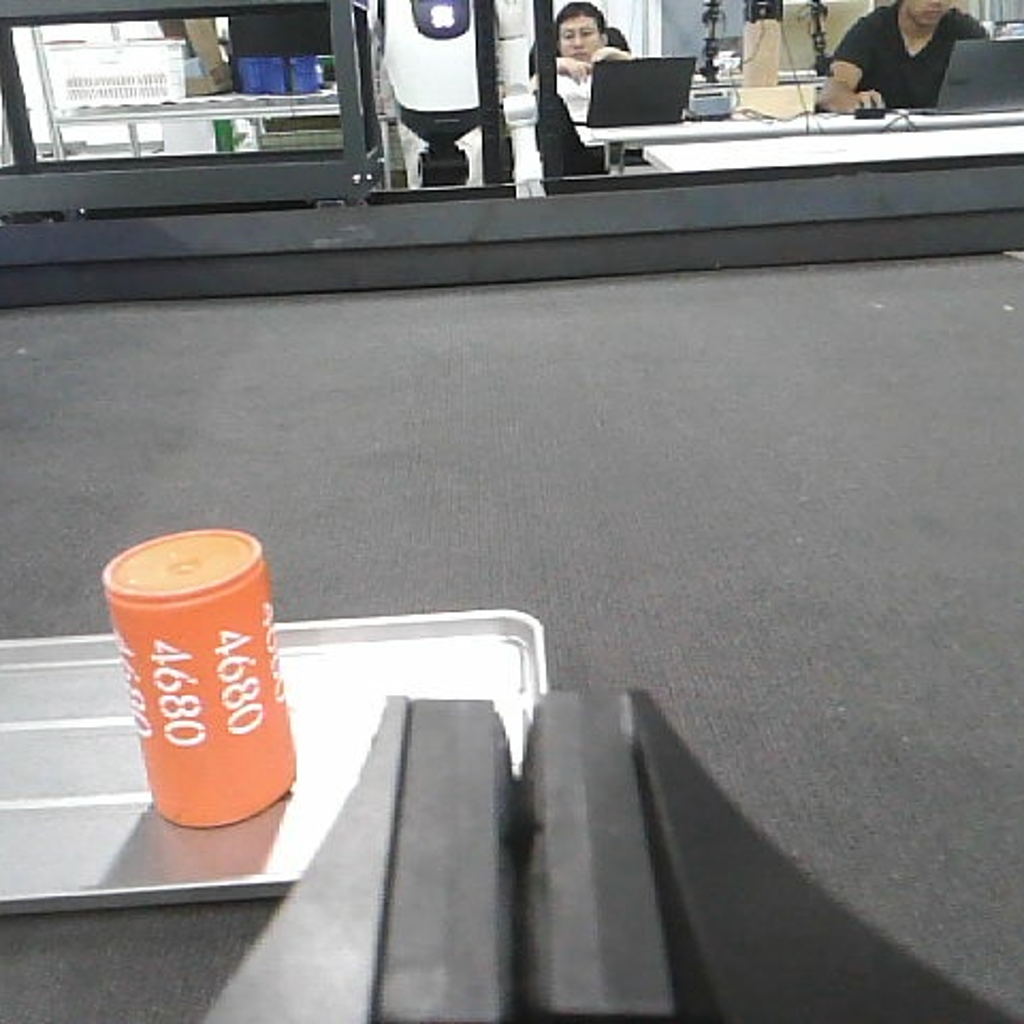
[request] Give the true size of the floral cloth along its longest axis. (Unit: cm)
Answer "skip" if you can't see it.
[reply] skip
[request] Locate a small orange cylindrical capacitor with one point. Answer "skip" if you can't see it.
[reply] (197, 679)
